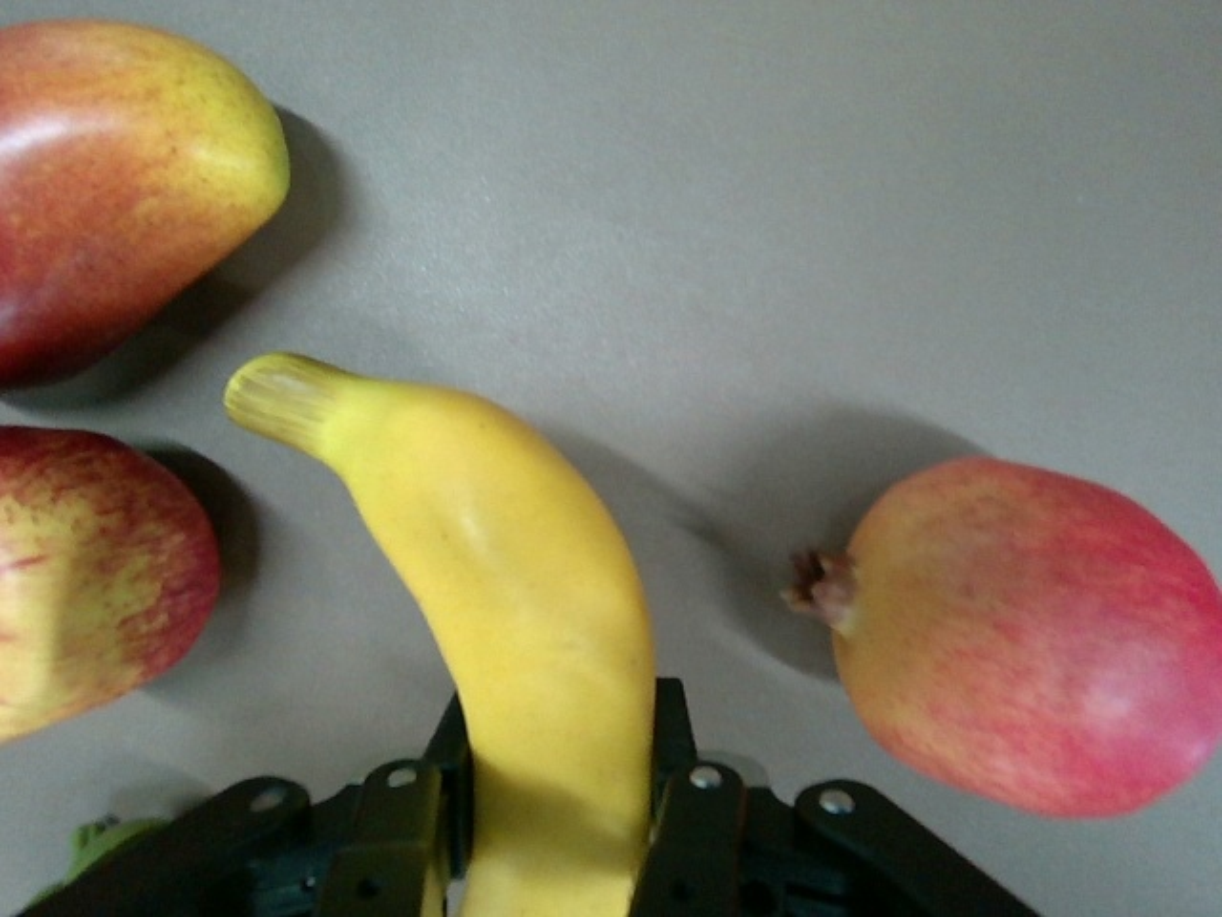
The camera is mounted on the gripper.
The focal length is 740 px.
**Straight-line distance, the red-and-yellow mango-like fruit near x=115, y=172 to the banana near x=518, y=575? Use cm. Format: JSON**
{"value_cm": 12.2}

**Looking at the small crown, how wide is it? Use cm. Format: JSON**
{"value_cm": 1.4}

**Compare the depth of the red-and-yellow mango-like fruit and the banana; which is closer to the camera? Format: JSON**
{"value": "banana"}

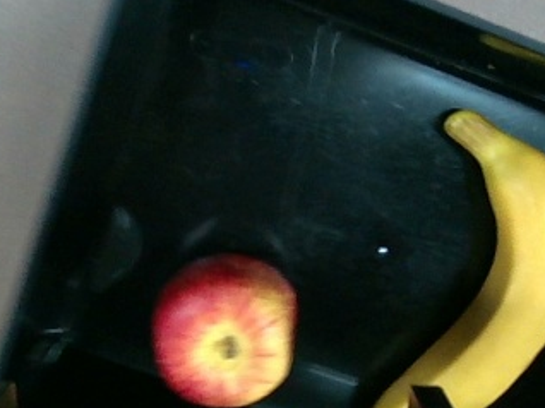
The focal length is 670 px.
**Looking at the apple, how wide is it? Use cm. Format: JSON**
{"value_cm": 6.6}

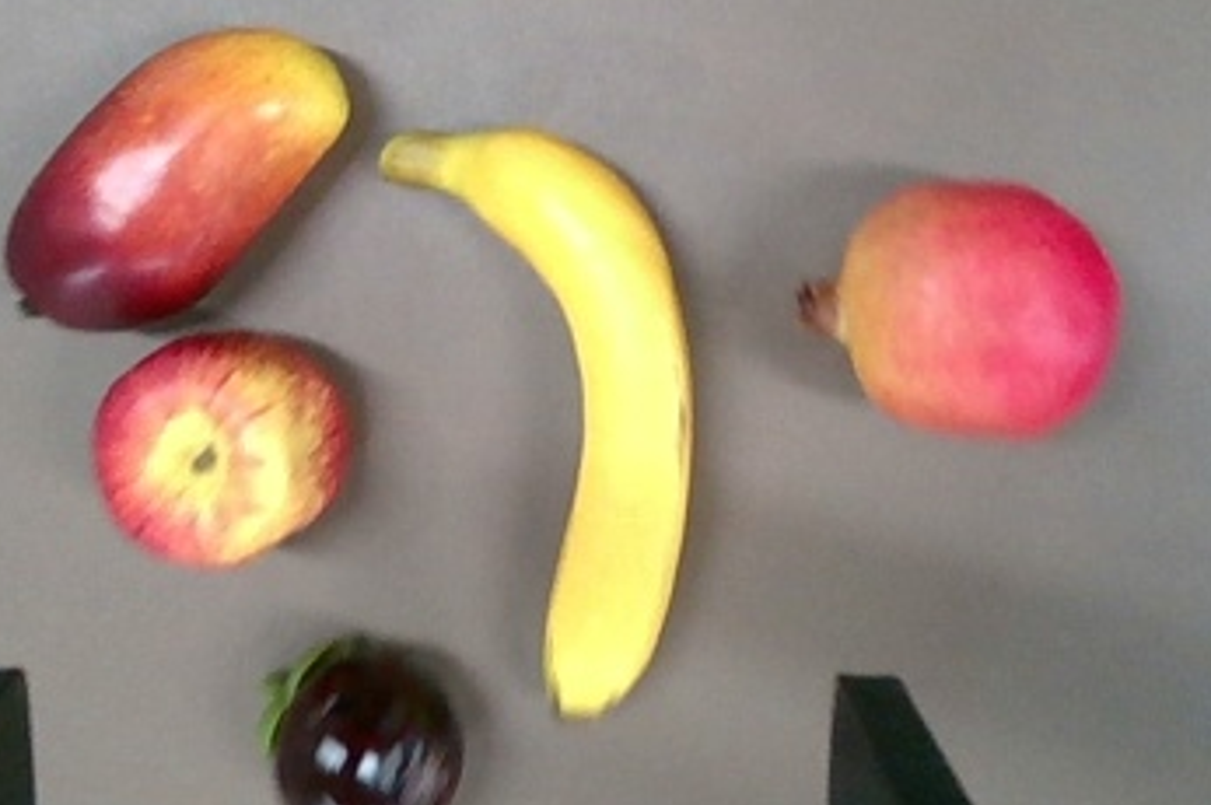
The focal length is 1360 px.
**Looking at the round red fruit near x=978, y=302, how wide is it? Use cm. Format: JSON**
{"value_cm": 7.8}

